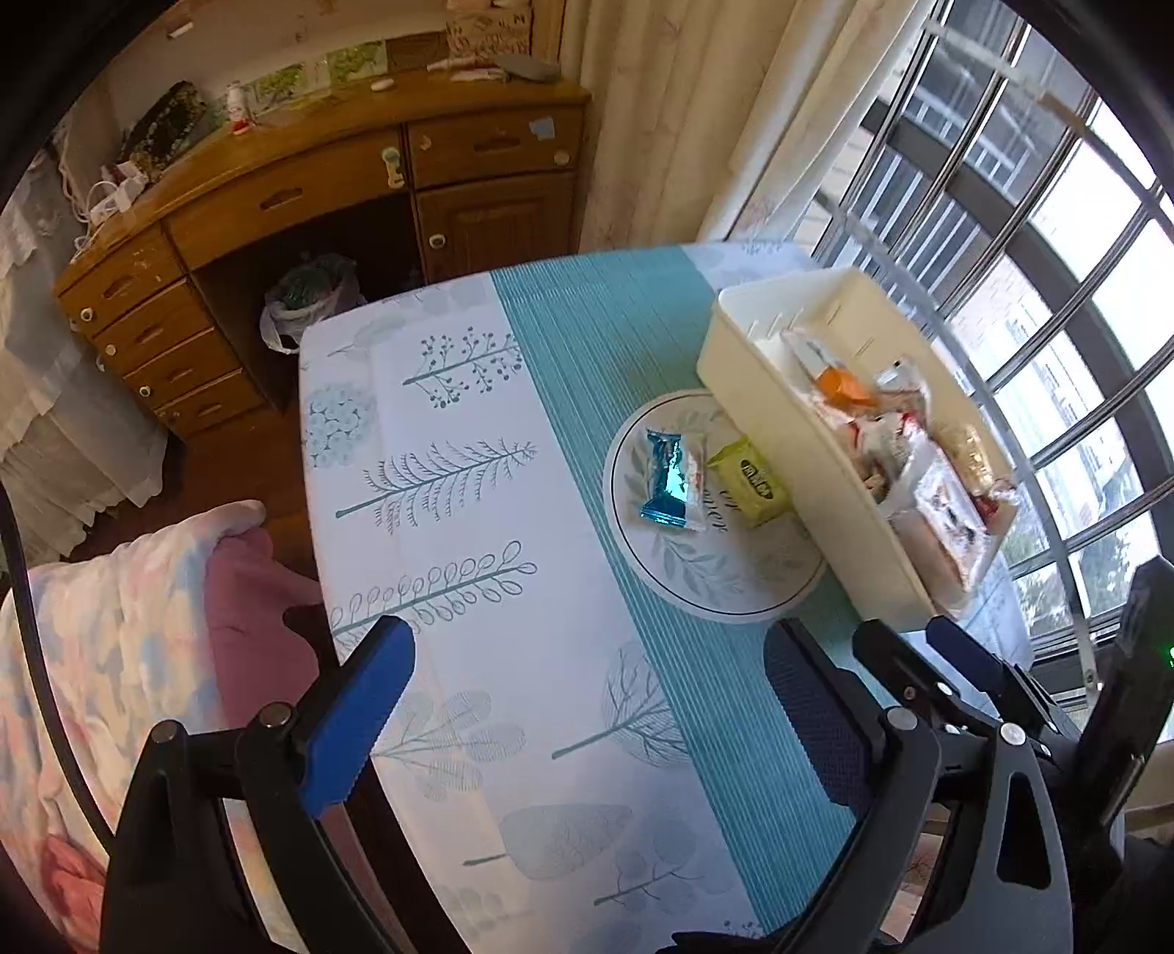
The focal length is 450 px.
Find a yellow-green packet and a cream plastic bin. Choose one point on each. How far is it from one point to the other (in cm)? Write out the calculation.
Yellow-green packet: at (753, 481), depth ≈ 34.6 cm
Cream plastic bin: at (764, 412), depth ≈ 33.3 cm
Difference across the image ≈ 5.5 cm
Depth difference = 34.6 - 33.3 = 1.3 cm
Straight-line distance = √(difference across the image² + depth difference²) = √(5.5² + 1.3²) = 5.7 cm
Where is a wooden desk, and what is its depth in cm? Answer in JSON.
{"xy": [294, 191], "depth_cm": 55.3}
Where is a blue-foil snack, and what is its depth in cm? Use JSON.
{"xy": [665, 478], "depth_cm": 33.1}
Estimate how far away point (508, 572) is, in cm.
31.2
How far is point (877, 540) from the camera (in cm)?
27.1
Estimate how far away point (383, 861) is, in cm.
54.1
